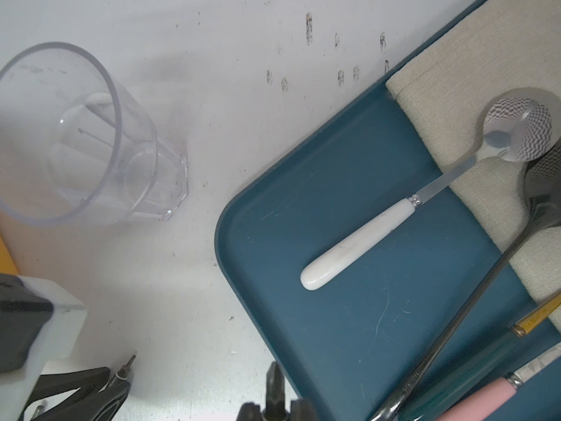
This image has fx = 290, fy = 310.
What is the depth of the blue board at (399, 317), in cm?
18.2
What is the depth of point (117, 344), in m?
0.231
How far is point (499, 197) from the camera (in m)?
0.177
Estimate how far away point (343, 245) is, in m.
0.192
